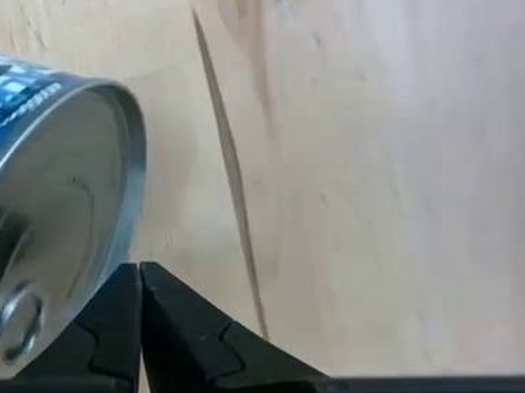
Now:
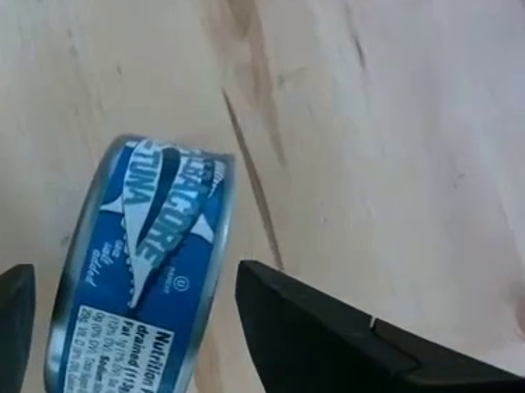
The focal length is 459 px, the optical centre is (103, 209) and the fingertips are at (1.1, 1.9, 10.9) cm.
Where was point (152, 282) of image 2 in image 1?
out of view
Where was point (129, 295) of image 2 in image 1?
out of view
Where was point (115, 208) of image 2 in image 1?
out of view
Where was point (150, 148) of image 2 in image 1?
out of view
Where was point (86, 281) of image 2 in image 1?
out of view
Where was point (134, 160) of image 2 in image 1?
out of view
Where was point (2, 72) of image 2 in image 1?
out of view
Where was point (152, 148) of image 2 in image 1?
out of view
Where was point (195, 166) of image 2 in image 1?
[10, 88]
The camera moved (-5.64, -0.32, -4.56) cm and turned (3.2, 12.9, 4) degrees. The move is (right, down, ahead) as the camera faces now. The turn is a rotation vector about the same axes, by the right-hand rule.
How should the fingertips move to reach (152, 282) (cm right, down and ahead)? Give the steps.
In image 1: out of view, so can't triangulate
Depth ≈ 10.0 cm
Right of the camera = (x - centre x) · depth / focal length = (152 - 103) · 10.0 / 459 = 1.1 cm
Down from the camera = (y - centre y) · depth / focal length = (282 - 209) · 10.0 / 459 = 1.6 cm
From the fingertips = (right, down, depth) - fingertips = (1.1, 1.6, 10.0) - (1.1, 1.9, 10.9) = (0.0, -0.3, -0.9) cm
Would the fingertips close on that exact spot? yes
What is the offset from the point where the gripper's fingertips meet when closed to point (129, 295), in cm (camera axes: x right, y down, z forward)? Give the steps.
In image 1: out of view, so can't triangulate
Depth ≈ 10.0 cm
Right of the camera = (x - centre x) · depth / focal length = (129 - 103) · 10.0 / 459 = 0.6 cm
Down from the camera = (y - centre y) · depth / focal length = (295 - 209) · 10.0 / 459 = 1.9 cm
From the fingertips = (right, down, depth) - fingertips = (0.6, 1.9, 10.0) - (1.1, 1.9, 10.9) = (-0.5, 0.0, -0.9) cm
Would the fingertips close on that exact spot? yes
